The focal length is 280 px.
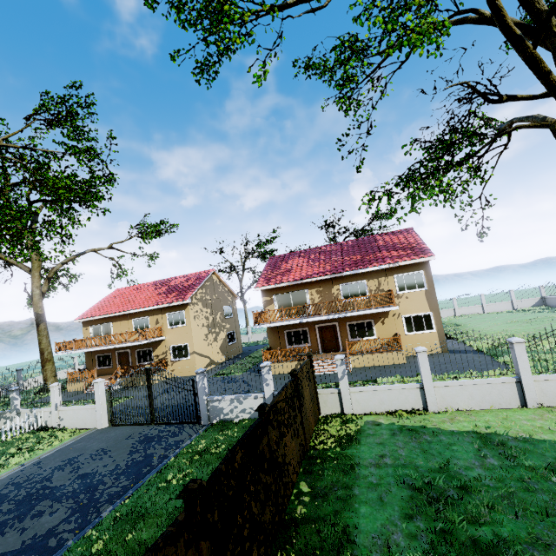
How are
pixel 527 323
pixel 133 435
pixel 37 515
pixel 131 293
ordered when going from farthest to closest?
1. pixel 131 293
2. pixel 527 323
3. pixel 133 435
4. pixel 37 515

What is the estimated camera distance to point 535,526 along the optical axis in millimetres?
5164

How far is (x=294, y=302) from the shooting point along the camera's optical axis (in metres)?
29.1

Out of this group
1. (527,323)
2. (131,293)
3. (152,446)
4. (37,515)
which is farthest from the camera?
(131,293)

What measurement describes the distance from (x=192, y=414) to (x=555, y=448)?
14.3m

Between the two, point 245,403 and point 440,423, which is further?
point 245,403

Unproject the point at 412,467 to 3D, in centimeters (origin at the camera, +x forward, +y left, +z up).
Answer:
(734, -354, -501)

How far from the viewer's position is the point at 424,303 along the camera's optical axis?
1991 cm

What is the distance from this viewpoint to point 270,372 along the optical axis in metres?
12.6

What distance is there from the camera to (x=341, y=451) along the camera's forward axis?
8.63 metres

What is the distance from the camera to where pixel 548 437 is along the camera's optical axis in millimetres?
7723

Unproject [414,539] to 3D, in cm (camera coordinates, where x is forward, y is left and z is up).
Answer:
(532, -262, -499)

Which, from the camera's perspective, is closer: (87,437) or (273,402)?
(273,402)

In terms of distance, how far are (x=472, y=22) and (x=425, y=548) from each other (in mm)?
25186

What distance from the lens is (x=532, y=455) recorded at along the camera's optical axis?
708 centimetres

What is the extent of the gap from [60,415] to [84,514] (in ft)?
34.7

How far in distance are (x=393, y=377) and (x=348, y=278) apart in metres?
8.34

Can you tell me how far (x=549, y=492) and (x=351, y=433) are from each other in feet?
16.1

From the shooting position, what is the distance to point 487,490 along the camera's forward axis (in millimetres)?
6176

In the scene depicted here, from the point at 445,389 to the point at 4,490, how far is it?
53.7 ft

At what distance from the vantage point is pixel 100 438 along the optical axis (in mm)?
13398

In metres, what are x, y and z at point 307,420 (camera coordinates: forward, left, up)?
(9.77, -1.05, -4.99)

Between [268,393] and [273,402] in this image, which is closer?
[273,402]
